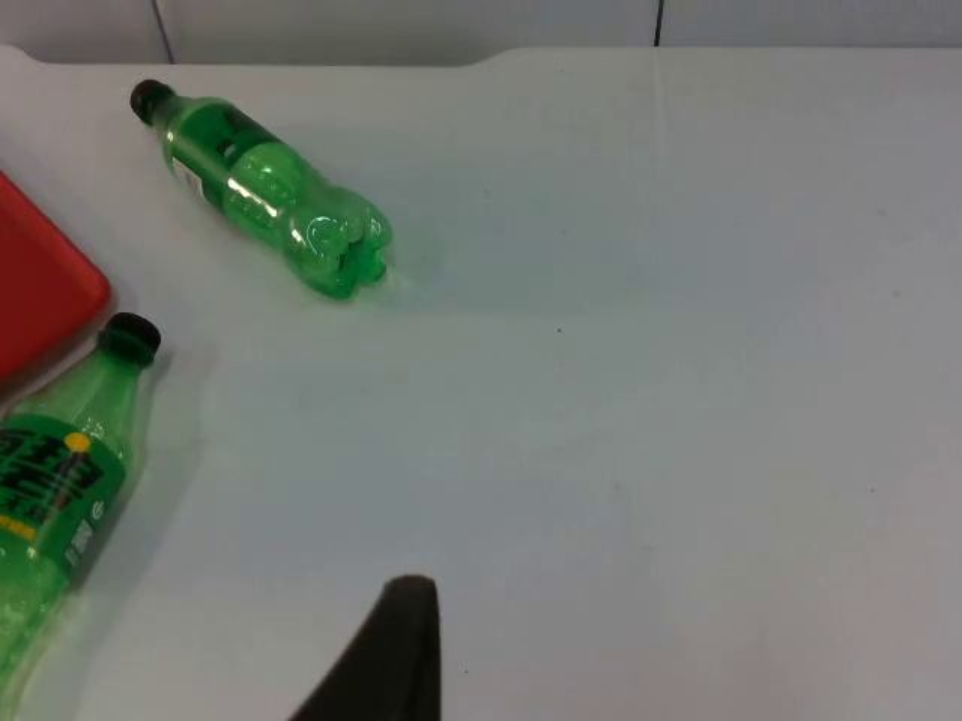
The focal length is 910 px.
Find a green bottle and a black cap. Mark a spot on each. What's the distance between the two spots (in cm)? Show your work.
Green bottle: at (248, 173), depth ≈ 54.5 cm
Black cap: at (128, 337), depth ≈ 48.9 cm
Offset in the image plane ≈ 11.2 cm
Depth offset = 54.5 − 48.9 = 5.6 cm
Total distance = √(offset in the image plane² + depth offset²) = √(11.2² + 5.6²) = 12.5 cm
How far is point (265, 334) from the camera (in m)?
0.537
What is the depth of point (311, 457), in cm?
47.9
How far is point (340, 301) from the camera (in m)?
0.553
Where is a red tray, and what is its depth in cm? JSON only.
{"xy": [54, 292], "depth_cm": 56.0}
